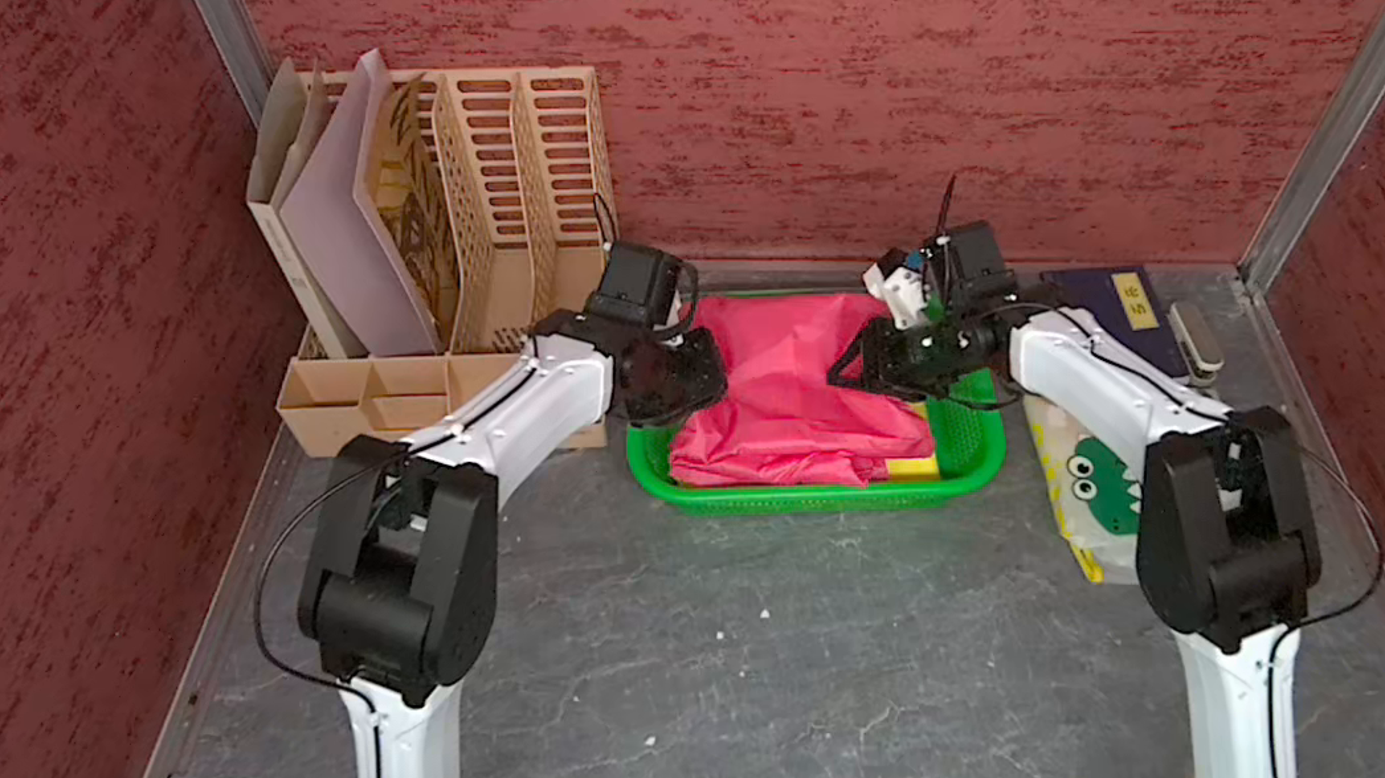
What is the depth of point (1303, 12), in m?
0.995
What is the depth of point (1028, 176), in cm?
116.4
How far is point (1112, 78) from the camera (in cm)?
105.7
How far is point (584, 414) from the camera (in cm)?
68.3
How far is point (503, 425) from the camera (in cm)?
59.3
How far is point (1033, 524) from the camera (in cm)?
100.0
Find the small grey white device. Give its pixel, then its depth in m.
(1192, 320), 1.133 m
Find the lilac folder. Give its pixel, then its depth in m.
(326, 216), 0.947 m
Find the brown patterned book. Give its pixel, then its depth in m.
(408, 187), 1.027 m
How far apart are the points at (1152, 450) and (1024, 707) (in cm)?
39.2
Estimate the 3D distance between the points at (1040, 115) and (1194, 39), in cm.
17.2
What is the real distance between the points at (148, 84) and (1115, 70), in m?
0.970
